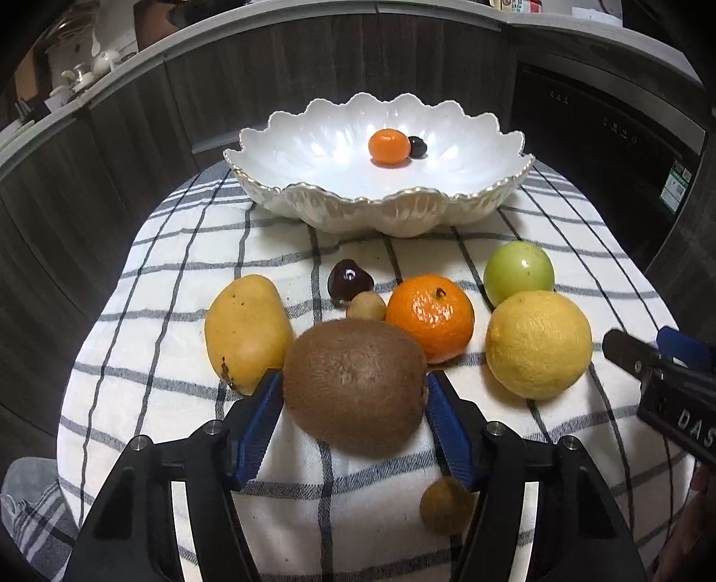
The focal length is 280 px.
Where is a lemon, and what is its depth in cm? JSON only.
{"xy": [538, 342], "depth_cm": 9.7}
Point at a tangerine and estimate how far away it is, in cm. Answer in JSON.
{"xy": [426, 305], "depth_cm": 12.7}
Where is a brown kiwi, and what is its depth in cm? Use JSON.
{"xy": [354, 376], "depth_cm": 9.4}
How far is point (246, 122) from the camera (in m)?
0.619
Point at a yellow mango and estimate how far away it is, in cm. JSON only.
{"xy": [247, 326], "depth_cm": 12.6}
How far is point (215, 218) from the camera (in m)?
0.249
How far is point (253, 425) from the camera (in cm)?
7.6
